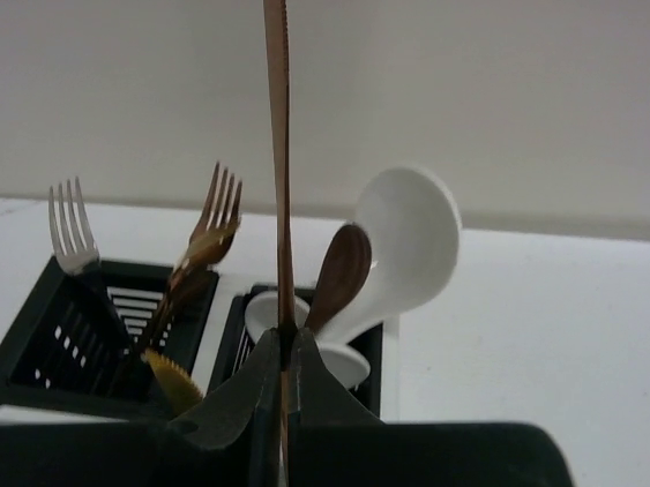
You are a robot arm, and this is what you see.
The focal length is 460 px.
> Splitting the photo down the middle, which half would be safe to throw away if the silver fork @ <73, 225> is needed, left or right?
right
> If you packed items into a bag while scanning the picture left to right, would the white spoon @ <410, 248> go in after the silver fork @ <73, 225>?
yes
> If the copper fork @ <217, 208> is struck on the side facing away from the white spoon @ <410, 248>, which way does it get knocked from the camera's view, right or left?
right
